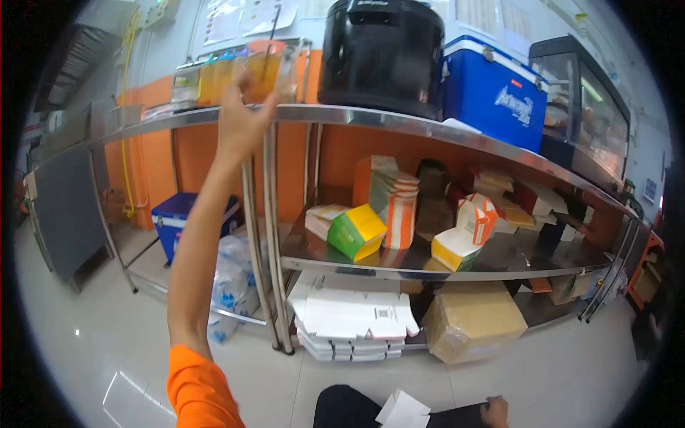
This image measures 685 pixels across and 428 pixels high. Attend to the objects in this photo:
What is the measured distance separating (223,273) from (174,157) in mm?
1025

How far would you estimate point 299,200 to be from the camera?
1.064m

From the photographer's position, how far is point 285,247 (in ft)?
2.135

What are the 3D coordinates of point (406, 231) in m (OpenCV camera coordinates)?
(0.174, 0.044, 0.619)

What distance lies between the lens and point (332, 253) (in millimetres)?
616

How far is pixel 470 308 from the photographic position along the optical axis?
2.054 feet

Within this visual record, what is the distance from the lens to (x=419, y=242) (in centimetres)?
95.5

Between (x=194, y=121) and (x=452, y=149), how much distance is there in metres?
1.410

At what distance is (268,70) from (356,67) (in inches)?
9.42

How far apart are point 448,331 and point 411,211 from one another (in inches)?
16.33

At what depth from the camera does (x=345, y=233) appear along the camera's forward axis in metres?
0.548

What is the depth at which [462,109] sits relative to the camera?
0.625 m

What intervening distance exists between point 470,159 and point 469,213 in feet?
1.548

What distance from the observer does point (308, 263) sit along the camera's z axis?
21.19 inches

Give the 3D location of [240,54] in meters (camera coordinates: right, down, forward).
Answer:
(-0.365, -0.559, 0.533)

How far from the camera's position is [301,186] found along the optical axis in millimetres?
1075

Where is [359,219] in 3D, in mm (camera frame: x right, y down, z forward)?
(31, 7, 537)
